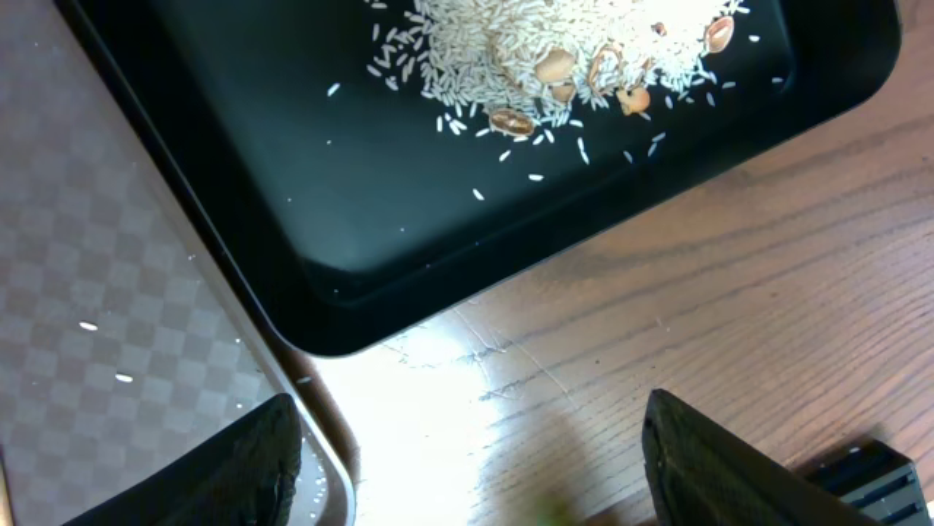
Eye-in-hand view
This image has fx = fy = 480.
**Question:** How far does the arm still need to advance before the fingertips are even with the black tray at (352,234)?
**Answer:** 13.0 cm

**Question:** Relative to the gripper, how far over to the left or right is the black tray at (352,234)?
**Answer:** 5.1 cm left

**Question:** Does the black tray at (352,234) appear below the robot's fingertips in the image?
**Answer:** no

